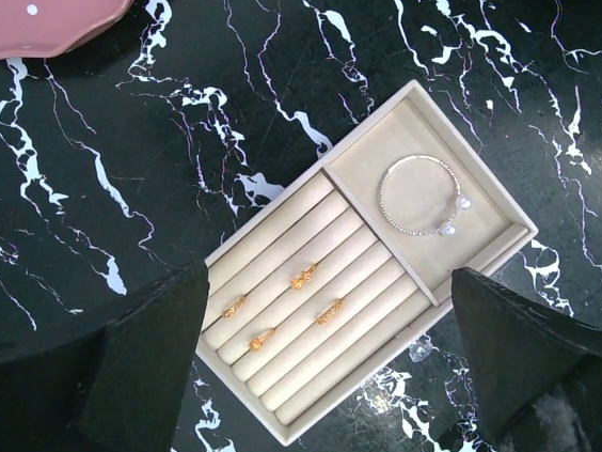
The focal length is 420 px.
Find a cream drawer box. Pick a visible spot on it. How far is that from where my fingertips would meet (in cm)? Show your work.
Where the fingertips would meet: pixel (331, 278), depth: about 14.9 cm
Cream drawer box: pixel (391, 276), depth: about 29.2 cm
Ahead = object depth - fingertip depth = 29.2 - 14.9 = 14.3 cm
Right of the fingertips: about 4.0 cm
Down from the fingertips: about 1.7 cm
Straight-line distance = sqrt(ahead^2 + right^2 + down^2) = sqrt(14.3^2 + 4.0^2 + 1.7^2) = 14.9 cm
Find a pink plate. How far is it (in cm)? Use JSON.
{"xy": [51, 6], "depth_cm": 27.6}
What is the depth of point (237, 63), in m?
0.29
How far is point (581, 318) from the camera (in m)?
0.31
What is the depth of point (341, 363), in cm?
29.5
